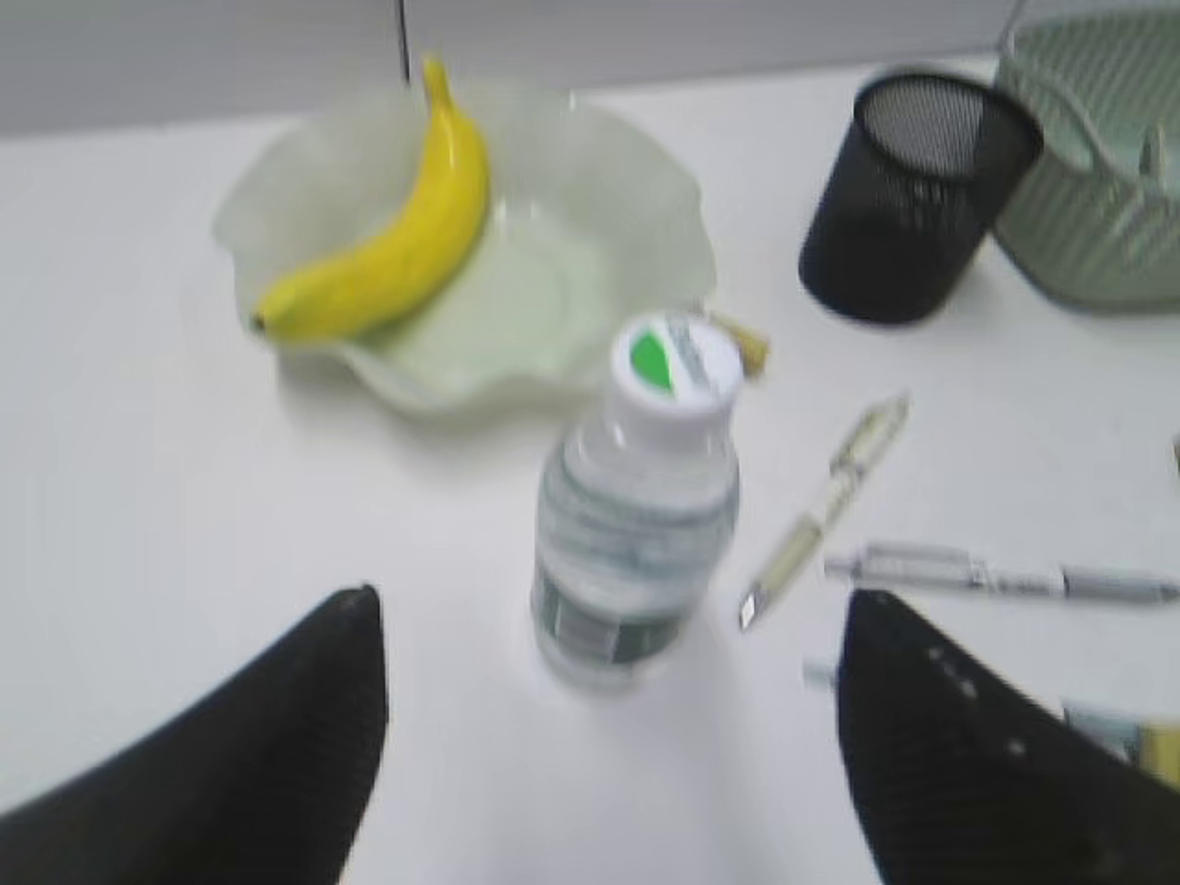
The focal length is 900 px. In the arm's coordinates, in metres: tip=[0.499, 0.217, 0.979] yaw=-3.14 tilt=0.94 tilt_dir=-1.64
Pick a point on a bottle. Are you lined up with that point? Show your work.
Bottle: at (637, 502)
Where the gripper would land, going straight down: (535, 855)
Gap right in the image ≈ 0.017 m
Gap up in the image ≈ 0.065 m
Image right, in the arm's axes = (cos(yaw), sin(yaw)) = (cos(-3.14), sin(-3.14)) = (-1.000, -0.002)
Image up, in the arm's axes = (-sin(yaw), cos(yaw)) = (0.002, -1.000)
Move = gap right × image right + gap up × image up = 0.017 × (-1.000, -0.002) + 0.065 × (0.002, -1.000) = (-0.017, -0.065) m
Target = tip + move = (0.499, 0.217) + (-0.017, -0.065) = (0.482, 0.152) m
Distance to move = √((-0.017)² + (-0.065)²) = 0.067 m
Lined up (within 0.02 m)? 0.067 ≥ 0.02, so no
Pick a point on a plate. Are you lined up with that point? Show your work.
Plate: at (596, 240)
Where the gripper would land, going straight down: (535, 855)
Gap right in the image ≈ 0.019 m
Gap up in the image ≈ 0.283 m
Image right, in the arm's axes = (cos(yaw), sin(yaw)) = (cos(-3.14), sin(-3.14)) = (-1.000, -0.002)
Image up, in the arm's axes = (-sin(yaw), cos(yaw)) = (0.002, -1.000)
Move = gap right × image right + gap up × image up = 0.019 × (-1.000, -0.002) + 0.283 × (0.002, -1.000) = (-0.018, -0.283) m
Target = tip + move = (0.499, 0.217) + (-0.018, -0.283) = (0.481, -0.066) m
Distance to move = √((-0.018)² + (-0.283)²) = 0.284 m
Lined up (within 0.02 m)? 0.284 ≥ 0.02, so no
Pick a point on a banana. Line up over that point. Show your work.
Banana: at (371, 284)
Where the gripper would land, going straight down: (535, 855)
Gap right in the image ≈ -0.080 m
Gap up in the image ≈ 0.211 m
Image right, in the arm's axes = (cos(yaw), sin(yaw)) = (cos(-3.14), sin(-3.14)) = (-1.000, -0.002)
Image up, in the arm's axes = (-sin(yaw), cos(yaw)) = (0.002, -1.000)
Move = gap right × image right + gap up × image up = -0.080 × (-1.000, -0.002) + 0.211 × (0.002, -1.000) = (0.080, -0.211) m
Target = tip + move = (0.499, 0.217) + (0.080, -0.211) = (0.579, 0.006) m
Distance to move = √(0.080² + (-0.211)²) = 0.226 m
Already lined up (within 0.02 m)? 0.226 ≥ 0.02, so no
